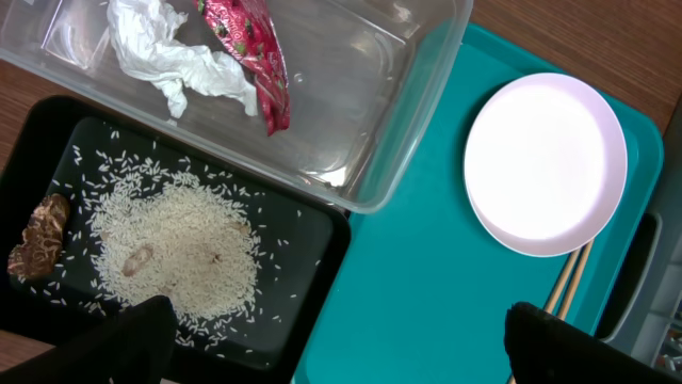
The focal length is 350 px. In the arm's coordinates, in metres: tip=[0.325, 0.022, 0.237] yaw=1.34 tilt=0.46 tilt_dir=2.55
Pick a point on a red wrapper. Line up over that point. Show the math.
Red wrapper: pixel (238, 17)
Spot straight below the gripper: (298, 220)
Offset right in the picture ≈ -0.051 m
Offset up in the picture ≈ 0.171 m
Picture right, in the arm's axes = (cos(yaw), sin(yaw)) = (cos(1.34), sin(1.34)) = (0.229, 0.973)
Picture up, in the arm's axes = (-sin(yaw), cos(yaw)) = (-0.973, 0.229)
Move = offset right · picture right + offset up · picture up = -0.051 · (0.229, 0.973) + 0.171 · (-0.973, 0.229) = (-0.178, -0.010) m
Target = tip + move = (0.325, 0.022) + (-0.178, -0.010) = (0.147, 0.012) m
Distance to move = √((-0.178)² + (-0.010)²) = 0.178 m
Lined up to begin with (within 0.02 m)? 0.178 ≥ 0.02, so no
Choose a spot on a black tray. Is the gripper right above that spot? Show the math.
Black tray: pixel (65, 123)
Spot straight below the gripper: (298, 220)
Offset right in the picture ≈ -0.198 m
Offset up in the picture ≈ 0.085 m
Picture right, in the arm's axes = (cos(yaw), sin(yaw)) = (cos(1.34), sin(1.34)) = (0.229, 0.973)
Picture up, in the arm's axes = (-sin(yaw), cos(yaw)) = (-0.973, 0.229)
Move = offset right · picture right + offset up · picture up = -0.198 · (0.229, 0.973) + 0.085 · (-0.973, 0.229) = (-0.128, -0.173) m
Target = tip + move = (0.325, 0.022) + (-0.128, -0.173) = (0.197, -0.151) m
Distance to move = √((-0.128)² + (-0.173)²) = 0.215 m
Lined up (within 0.02 m)? 0.215 ≥ 0.02, so no
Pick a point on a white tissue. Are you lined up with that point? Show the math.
White tissue: pixel (166, 63)
Spot straight below the gripper: (298, 220)
Offset right in the picture ≈ -0.105 m
Offset up in the picture ≈ 0.129 m
Picture right, in the arm's axes = (cos(yaw), sin(yaw)) = (cos(1.34), sin(1.34)) = (0.229, 0.973)
Picture up, in the arm's axes = (-sin(yaw), cos(yaw)) = (-0.973, 0.229)
Move = offset right · picture right + offset up · picture up = -0.105 · (0.229, 0.973) + 0.129 · (-0.973, 0.229) = (-0.150, -0.073) m
Target = tip + move = (0.325, 0.022) + (-0.150, -0.073) = (0.175, -0.051) m
Distance to move = √((-0.150)² + (-0.073)²) = 0.167 m
Lined up (within 0.02 m)? 0.167 ≥ 0.02, so no
